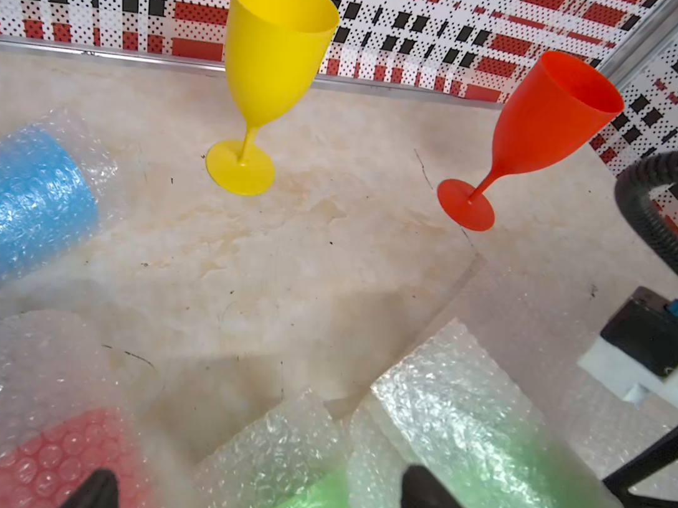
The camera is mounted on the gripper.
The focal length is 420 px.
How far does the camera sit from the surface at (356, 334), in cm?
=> 38.4
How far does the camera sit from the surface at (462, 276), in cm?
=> 48.3
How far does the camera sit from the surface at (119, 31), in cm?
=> 48.1
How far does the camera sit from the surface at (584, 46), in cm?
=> 76.1
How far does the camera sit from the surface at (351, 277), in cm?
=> 41.7
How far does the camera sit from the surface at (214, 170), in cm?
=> 41.7
